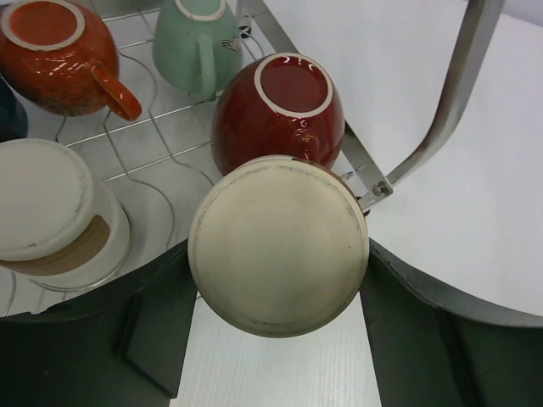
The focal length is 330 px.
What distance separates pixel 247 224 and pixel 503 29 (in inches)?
24.95

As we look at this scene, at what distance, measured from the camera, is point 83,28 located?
23.1 cm

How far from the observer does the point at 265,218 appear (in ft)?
0.378

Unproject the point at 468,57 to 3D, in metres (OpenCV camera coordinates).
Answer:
(0.107, -0.082, 0.182)

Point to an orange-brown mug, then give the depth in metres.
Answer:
(53, 52), 0.222 metres

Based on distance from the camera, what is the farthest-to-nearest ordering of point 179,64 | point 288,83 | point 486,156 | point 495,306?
point 486,156
point 179,64
point 288,83
point 495,306

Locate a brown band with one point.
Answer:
(76, 248)

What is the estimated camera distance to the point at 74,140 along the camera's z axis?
28.8 cm

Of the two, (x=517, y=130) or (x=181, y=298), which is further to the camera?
(x=517, y=130)

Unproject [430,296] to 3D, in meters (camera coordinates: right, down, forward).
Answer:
(0.038, 0.023, 0.081)

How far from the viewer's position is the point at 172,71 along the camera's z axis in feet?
0.942

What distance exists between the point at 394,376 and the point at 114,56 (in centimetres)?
28.3

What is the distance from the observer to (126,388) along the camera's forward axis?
7.9 centimetres

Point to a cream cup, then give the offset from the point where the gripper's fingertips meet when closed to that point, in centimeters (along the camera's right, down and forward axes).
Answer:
(278, 242), offset (0.0, -0.6, -3.3)

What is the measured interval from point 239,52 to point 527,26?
1.767 feet

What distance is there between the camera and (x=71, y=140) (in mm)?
288

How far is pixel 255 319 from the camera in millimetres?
120

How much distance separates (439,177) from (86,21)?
38.2cm

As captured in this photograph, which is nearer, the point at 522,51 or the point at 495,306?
the point at 495,306

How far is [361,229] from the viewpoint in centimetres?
11.6
